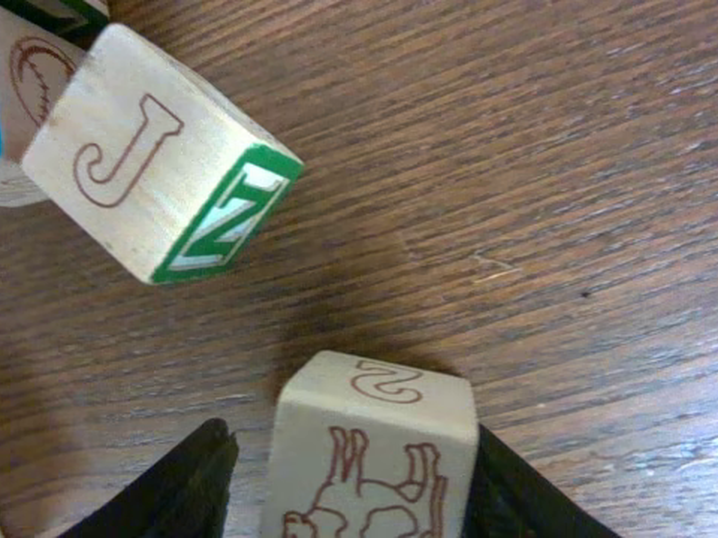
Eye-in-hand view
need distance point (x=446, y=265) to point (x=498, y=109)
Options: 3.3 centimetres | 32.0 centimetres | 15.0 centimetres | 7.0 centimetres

3.3 centimetres

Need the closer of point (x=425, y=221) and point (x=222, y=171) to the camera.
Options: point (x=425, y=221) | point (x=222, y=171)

point (x=222, y=171)

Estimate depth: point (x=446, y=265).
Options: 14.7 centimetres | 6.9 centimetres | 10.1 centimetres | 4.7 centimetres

10.1 centimetres

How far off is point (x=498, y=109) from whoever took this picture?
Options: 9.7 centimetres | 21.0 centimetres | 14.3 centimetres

9.7 centimetres

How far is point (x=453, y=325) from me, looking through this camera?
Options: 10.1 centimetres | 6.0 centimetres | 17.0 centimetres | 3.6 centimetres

10.1 centimetres

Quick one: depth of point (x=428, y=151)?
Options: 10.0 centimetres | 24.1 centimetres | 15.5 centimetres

10.0 centimetres

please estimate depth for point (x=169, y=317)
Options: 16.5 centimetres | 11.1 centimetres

11.1 centimetres

